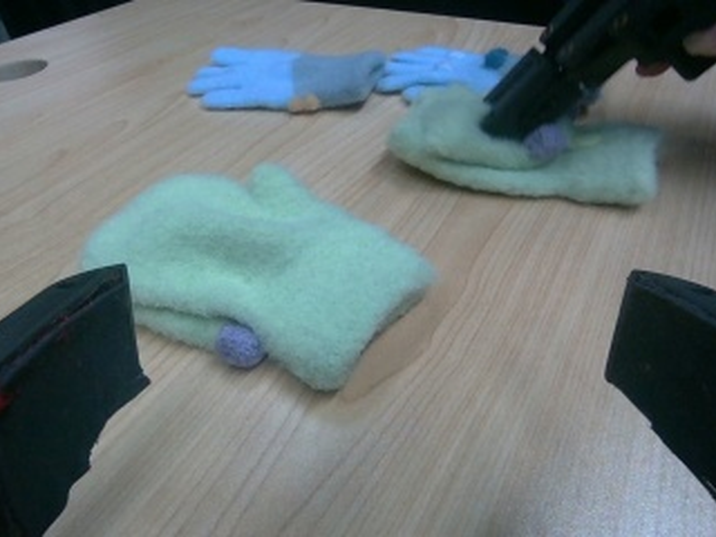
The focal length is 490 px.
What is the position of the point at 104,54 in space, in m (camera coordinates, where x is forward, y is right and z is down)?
(0.390, -0.212, -0.179)

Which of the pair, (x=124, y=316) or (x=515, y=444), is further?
(x=515, y=444)

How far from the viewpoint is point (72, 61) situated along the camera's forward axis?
382 millimetres

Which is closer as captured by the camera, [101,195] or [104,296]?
[104,296]

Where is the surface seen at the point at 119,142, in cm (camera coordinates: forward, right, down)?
(27.2, -13.8, -7.3)

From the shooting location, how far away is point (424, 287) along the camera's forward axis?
0.164 m

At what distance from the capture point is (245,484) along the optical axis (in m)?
0.126

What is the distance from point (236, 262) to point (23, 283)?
0.095 metres

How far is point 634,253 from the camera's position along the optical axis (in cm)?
19.3

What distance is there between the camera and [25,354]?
0.059m

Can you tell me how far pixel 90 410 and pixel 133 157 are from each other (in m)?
0.220

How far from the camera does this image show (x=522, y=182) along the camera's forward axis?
8.62 inches

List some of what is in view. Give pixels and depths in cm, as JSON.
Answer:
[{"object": "mitten", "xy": [580, 168], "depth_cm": 21.8}]

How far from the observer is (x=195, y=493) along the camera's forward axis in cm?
12.4

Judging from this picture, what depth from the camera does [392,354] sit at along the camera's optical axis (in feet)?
0.517

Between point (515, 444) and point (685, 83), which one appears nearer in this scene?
point (515, 444)

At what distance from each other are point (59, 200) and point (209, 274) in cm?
12.5

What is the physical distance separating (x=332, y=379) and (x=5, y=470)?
0.303 feet
